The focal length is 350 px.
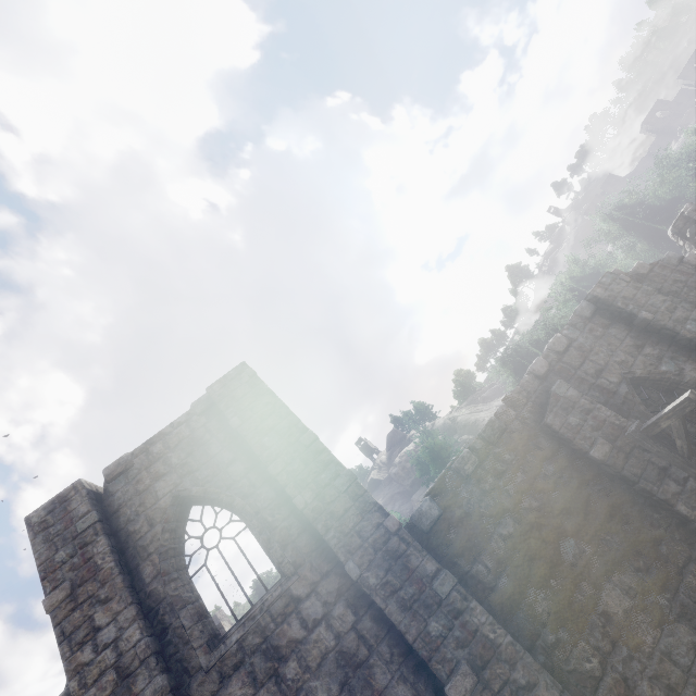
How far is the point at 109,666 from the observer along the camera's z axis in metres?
6.11

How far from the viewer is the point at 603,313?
10.2 m

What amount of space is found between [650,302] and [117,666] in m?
14.9

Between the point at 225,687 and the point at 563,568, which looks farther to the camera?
the point at 563,568

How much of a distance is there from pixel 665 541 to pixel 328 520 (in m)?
6.63

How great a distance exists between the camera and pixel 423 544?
7.12 m

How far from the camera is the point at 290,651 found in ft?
20.6

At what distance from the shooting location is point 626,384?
8820 mm

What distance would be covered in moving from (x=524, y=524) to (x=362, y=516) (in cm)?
334

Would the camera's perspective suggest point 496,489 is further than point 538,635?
Yes

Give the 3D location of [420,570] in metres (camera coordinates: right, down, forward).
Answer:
(1.37, 4.21, 6.59)

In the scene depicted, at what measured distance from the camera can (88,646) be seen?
20.7 feet

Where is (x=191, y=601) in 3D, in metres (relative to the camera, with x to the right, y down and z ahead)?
(-3.15, 5.13, 7.03)

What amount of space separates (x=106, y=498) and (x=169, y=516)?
5.76 feet

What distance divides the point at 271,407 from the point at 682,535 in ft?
29.8

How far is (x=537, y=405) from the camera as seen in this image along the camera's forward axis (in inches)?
344

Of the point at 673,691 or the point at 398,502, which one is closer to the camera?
the point at 673,691

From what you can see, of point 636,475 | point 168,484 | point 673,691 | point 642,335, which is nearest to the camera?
point 673,691

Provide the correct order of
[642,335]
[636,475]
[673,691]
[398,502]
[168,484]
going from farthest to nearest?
[398,502] > [642,335] > [168,484] > [636,475] > [673,691]

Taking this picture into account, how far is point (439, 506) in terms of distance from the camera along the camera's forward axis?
24.7 ft

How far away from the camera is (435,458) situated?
132 ft

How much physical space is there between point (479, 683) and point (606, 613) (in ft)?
8.80

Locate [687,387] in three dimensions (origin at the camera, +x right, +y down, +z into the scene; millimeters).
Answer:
(8644, 1010, 8852)
